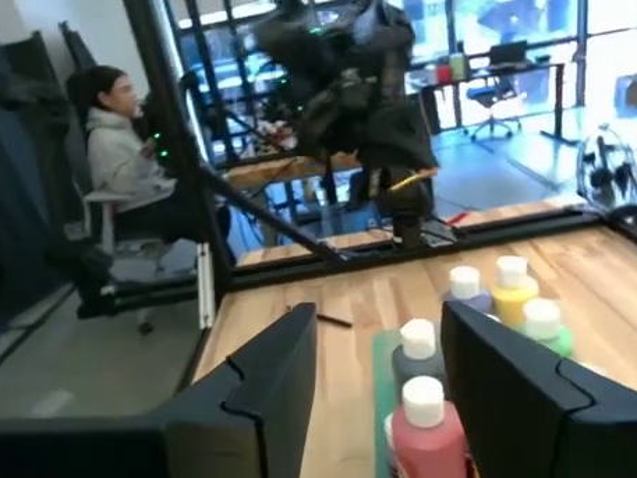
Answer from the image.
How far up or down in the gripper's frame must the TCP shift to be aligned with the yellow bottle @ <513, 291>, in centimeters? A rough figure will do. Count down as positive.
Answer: 14
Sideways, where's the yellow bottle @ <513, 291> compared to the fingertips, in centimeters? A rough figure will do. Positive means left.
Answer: -15
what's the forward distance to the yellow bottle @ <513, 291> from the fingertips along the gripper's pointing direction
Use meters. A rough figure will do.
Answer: 0.30
